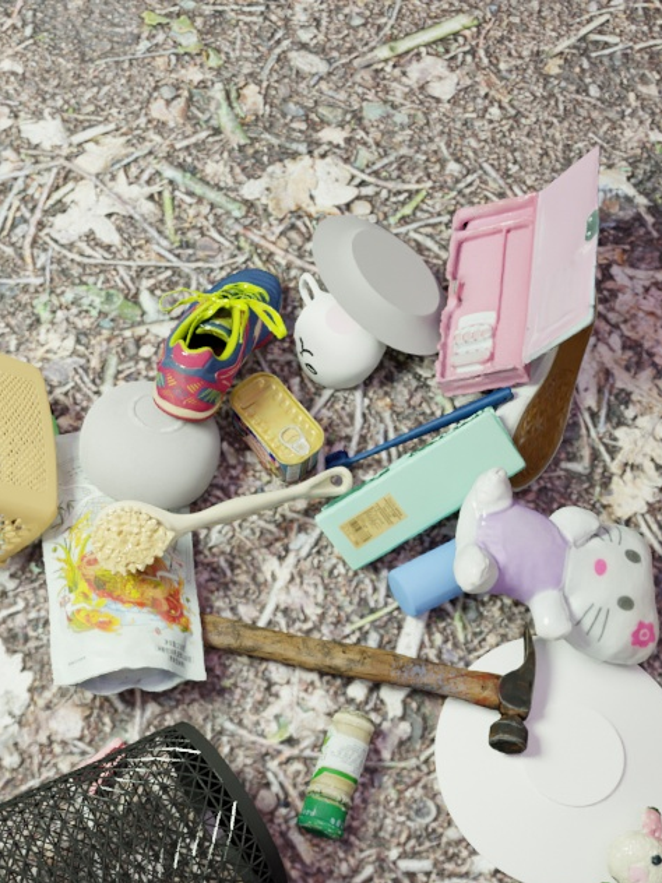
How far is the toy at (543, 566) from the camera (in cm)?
113.8
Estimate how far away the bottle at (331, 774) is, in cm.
111.5
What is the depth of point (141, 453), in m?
1.161
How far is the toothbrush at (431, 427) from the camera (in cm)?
121.1
